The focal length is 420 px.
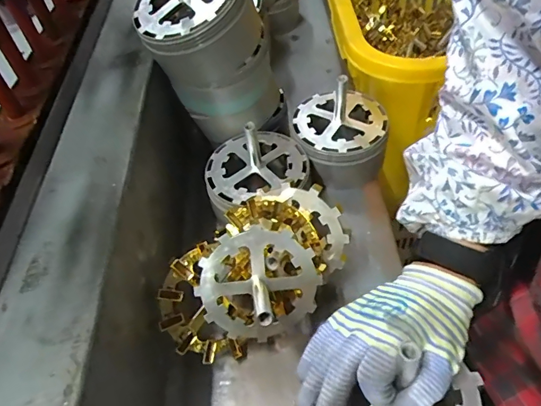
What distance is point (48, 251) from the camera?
356 mm

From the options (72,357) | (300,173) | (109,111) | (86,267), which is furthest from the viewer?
(300,173)

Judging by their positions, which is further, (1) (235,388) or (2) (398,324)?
(1) (235,388)

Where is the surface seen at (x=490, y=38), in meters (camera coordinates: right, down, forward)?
(0.159, -0.118, 0.306)

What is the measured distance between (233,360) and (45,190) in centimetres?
25.4

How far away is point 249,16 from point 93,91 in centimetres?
19.7

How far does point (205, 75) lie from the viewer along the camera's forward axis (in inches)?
19.64

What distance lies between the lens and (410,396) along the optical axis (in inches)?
11.70

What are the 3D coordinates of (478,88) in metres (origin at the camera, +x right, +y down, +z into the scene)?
(0.148, -0.081, 0.301)

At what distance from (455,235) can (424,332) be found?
0.081 metres

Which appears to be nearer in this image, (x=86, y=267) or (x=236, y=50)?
(x=86, y=267)

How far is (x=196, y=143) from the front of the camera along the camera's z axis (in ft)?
2.446

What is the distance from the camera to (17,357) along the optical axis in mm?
300

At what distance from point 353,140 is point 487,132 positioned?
0.800ft

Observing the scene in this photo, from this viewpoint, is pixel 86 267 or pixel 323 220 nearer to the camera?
pixel 86 267

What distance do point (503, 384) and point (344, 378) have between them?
1.115 feet

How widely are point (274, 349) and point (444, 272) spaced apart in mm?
204

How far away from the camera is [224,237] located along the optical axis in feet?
1.341

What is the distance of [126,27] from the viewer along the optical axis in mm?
580

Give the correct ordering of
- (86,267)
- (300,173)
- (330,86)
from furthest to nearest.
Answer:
1. (330,86)
2. (300,173)
3. (86,267)

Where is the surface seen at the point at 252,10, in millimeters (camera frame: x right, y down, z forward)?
(-20, -213, 471)

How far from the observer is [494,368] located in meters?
0.533

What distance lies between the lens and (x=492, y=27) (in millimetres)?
304
